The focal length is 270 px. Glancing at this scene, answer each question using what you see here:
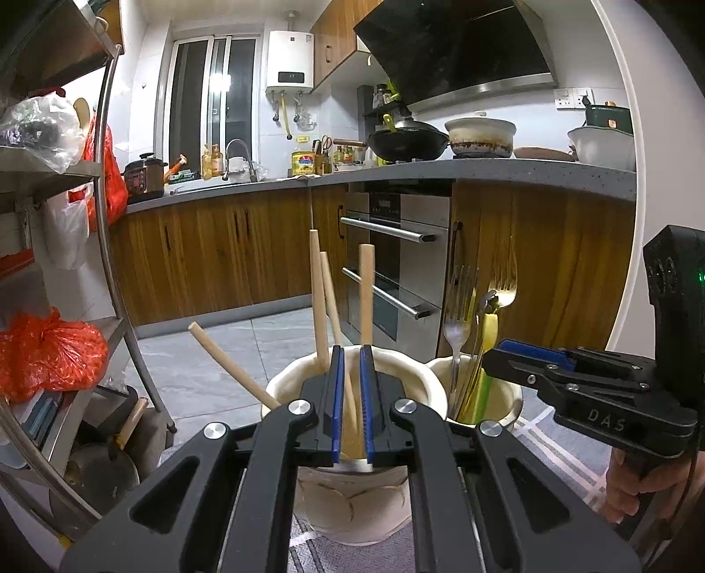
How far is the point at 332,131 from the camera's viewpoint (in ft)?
5.528

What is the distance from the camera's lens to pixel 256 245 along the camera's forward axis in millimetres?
1437

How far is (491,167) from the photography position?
419 mm

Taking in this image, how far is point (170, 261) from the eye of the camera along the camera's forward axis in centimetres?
123.7

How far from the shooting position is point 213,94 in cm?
151.2

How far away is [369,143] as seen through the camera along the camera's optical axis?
1066 millimetres

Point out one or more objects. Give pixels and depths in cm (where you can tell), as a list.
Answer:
- gold fork (504, 282)
- cream ceramic jar (352, 498): 8.9 cm
- wooden chopstick (365, 300)
- green-handled utensil (482, 388): 17.0 cm
- silver fork (458, 318)

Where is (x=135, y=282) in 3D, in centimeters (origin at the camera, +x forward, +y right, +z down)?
(116.9, -118.5, -3.6)

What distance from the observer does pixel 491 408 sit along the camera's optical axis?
0.170m

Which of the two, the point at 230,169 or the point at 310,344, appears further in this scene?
the point at 230,169

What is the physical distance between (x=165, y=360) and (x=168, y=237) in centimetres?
64.2

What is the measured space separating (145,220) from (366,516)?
1553mm

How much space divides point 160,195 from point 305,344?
122.0 cm

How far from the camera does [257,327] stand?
147.3 cm

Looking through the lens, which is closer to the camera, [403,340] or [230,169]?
[403,340]

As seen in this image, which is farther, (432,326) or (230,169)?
(230,169)

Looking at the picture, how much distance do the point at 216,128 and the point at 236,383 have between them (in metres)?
1.825

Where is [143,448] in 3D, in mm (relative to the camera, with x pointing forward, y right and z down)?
(519, -604, 468)
